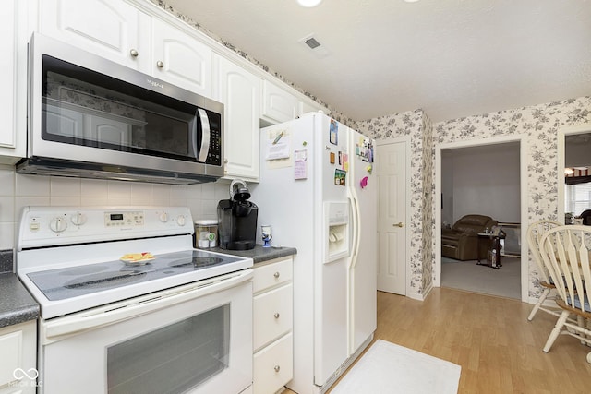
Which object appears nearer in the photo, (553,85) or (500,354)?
(500,354)

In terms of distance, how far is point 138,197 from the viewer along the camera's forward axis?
1535mm

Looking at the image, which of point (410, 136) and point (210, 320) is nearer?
point (210, 320)

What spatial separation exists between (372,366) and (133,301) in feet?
5.75

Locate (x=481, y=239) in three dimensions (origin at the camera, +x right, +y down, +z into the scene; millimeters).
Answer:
(3953, 902, 5684)

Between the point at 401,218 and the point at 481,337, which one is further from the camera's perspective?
the point at 401,218

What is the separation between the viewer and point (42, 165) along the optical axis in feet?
3.38

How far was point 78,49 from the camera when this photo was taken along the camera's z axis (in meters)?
1.03

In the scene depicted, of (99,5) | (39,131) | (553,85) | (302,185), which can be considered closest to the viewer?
(39,131)

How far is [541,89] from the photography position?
2.81 m

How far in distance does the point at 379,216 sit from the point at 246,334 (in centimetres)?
283

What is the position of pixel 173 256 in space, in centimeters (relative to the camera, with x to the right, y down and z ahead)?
(-68, 33, 149)

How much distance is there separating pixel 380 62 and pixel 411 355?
2400mm

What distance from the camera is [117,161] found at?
3.68 ft

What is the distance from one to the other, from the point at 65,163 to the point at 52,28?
20.7 inches

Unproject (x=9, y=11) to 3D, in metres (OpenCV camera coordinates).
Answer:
(-1.02, -0.66, 0.95)

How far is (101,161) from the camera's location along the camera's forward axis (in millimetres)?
1077

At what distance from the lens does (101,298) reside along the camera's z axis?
0.84 m

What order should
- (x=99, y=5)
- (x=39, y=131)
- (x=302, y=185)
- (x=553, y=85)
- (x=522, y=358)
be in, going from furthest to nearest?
(x=553, y=85) → (x=522, y=358) → (x=302, y=185) → (x=99, y=5) → (x=39, y=131)

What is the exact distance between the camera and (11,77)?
3.11 ft

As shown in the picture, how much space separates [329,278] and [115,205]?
1.29m

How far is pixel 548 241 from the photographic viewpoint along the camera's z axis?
2.10 meters

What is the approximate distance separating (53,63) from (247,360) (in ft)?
4.92
